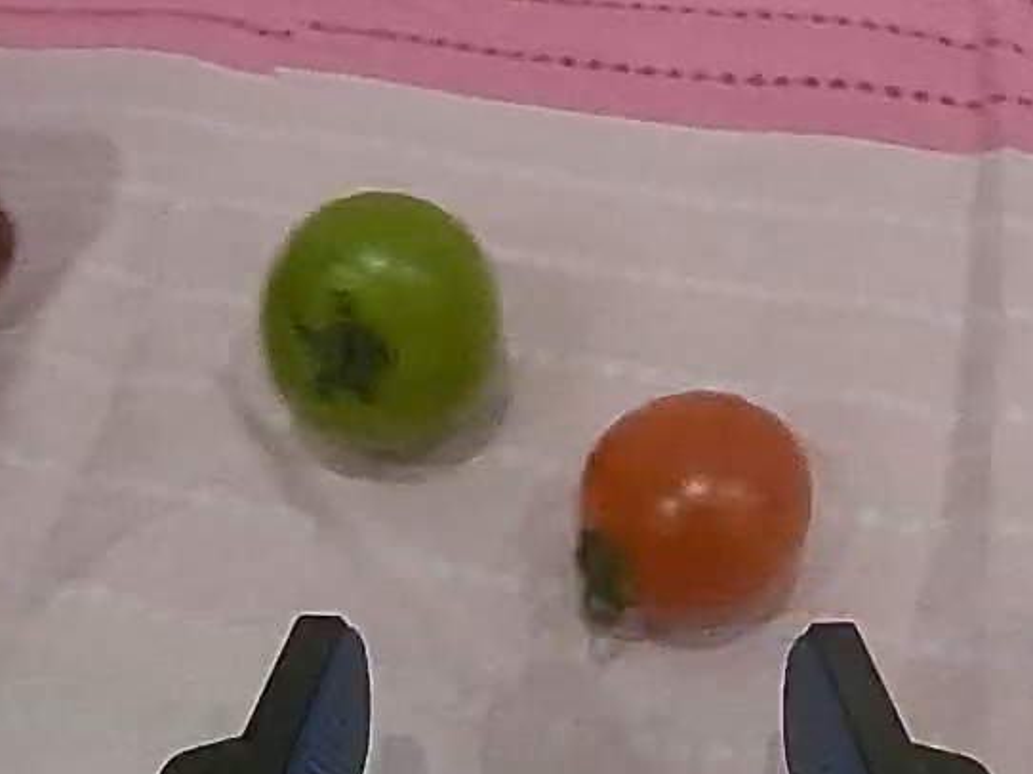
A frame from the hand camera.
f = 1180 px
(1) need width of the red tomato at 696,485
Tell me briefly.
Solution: 1.2 inches wide.
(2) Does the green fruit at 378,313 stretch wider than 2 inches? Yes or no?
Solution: No.
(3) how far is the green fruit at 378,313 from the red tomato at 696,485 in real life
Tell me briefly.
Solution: Roughly 1.9 inches.
